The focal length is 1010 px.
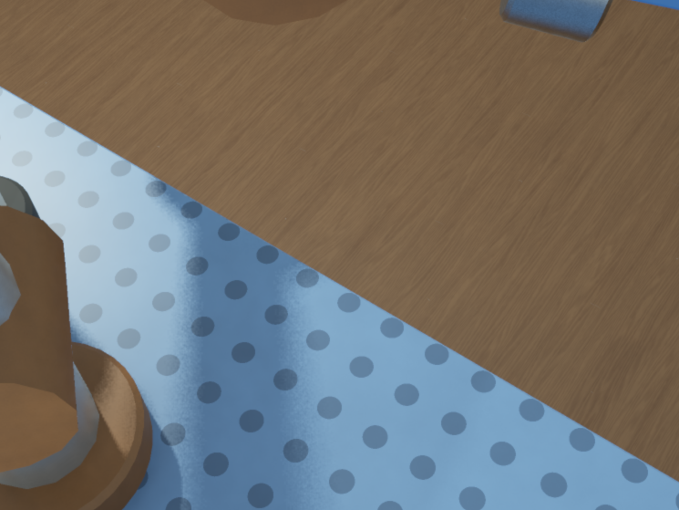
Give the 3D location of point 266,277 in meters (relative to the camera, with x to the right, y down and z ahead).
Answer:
(-0.053, 0.017, 0.739)

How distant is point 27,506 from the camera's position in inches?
24.12

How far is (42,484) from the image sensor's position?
2.031 feet

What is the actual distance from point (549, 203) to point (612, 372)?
13.21 inches

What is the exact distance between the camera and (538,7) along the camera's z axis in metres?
0.479

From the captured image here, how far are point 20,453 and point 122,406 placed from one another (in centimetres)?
10.7

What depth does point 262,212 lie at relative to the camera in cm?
177.9

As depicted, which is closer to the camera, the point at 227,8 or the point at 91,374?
the point at 227,8

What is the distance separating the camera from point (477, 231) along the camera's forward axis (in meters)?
1.731

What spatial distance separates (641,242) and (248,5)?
52.43 inches

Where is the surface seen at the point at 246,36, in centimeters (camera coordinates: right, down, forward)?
(-18.7, -43.9, 203.1)

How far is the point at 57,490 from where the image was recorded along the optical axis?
0.617 m

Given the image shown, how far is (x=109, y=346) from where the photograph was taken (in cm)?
71.3

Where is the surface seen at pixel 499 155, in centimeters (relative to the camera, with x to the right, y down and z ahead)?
(28.9, -17.9, 182.3)

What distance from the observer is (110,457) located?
62.8 cm

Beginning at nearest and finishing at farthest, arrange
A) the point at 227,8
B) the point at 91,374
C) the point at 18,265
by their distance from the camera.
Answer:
1. the point at 227,8
2. the point at 18,265
3. the point at 91,374

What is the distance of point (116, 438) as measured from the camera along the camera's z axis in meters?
0.635

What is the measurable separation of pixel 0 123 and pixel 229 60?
118.9 cm

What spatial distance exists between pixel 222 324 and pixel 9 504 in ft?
0.613

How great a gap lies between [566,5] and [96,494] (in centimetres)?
39.1

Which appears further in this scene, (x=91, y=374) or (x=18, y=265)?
(x=91, y=374)

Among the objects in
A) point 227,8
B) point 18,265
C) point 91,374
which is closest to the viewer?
point 227,8
